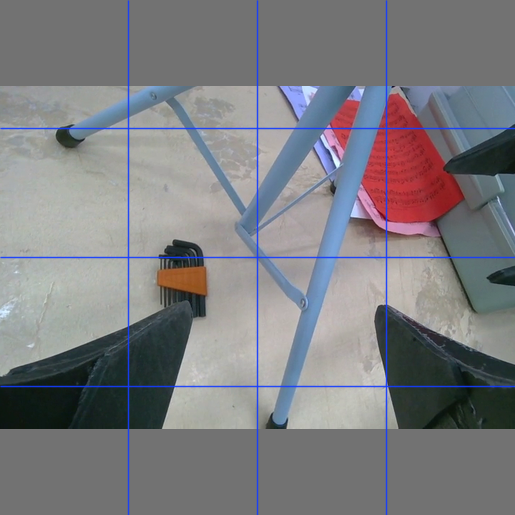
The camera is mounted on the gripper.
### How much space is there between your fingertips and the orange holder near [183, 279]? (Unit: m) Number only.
0.187

